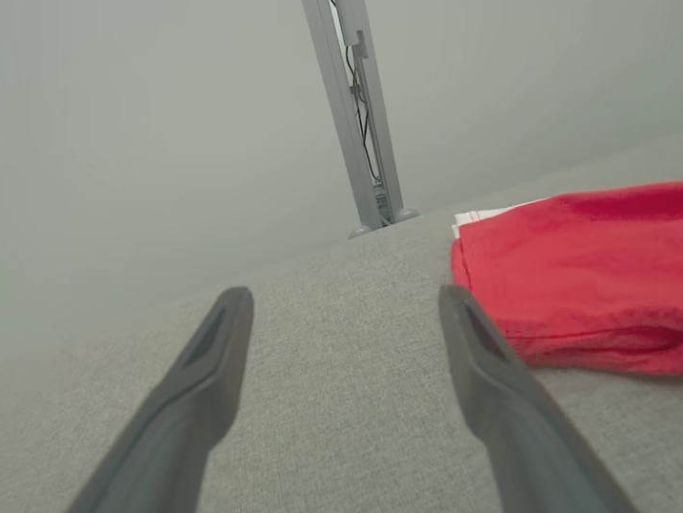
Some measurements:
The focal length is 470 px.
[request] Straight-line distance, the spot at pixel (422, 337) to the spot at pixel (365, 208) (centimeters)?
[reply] My estimate is 48.3 cm.
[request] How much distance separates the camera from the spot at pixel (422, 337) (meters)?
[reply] Depth: 0.261 m.
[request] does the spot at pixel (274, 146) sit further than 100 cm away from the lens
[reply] No.
